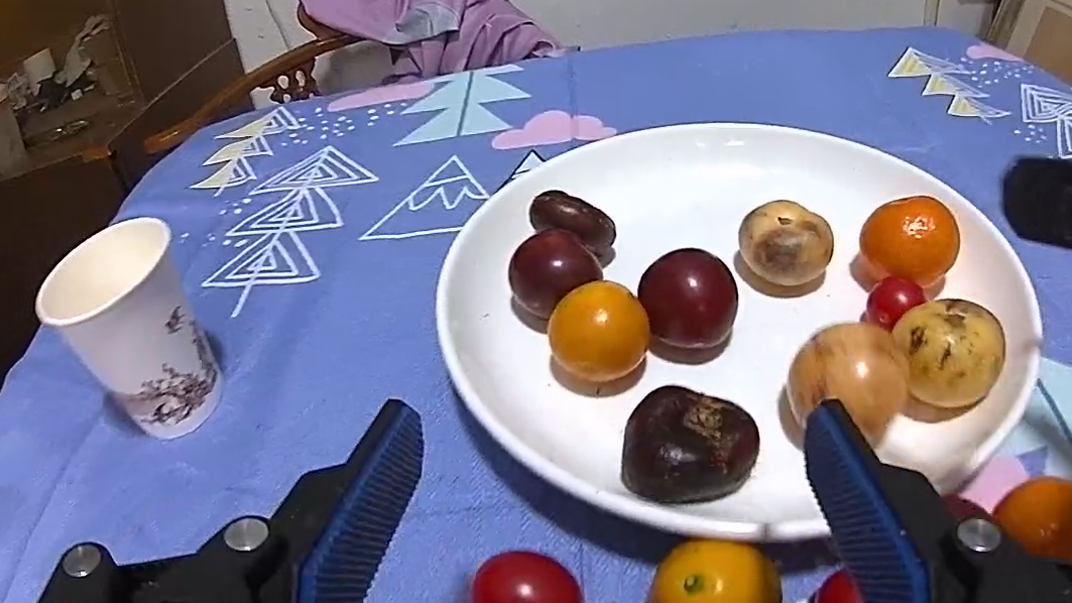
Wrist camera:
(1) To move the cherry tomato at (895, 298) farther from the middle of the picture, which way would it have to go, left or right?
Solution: Right
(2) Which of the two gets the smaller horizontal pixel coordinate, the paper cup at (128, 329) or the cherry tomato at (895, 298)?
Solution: The paper cup
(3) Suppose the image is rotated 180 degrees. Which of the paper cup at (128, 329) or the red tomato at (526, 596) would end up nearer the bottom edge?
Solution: The paper cup
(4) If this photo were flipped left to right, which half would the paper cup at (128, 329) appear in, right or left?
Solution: Right
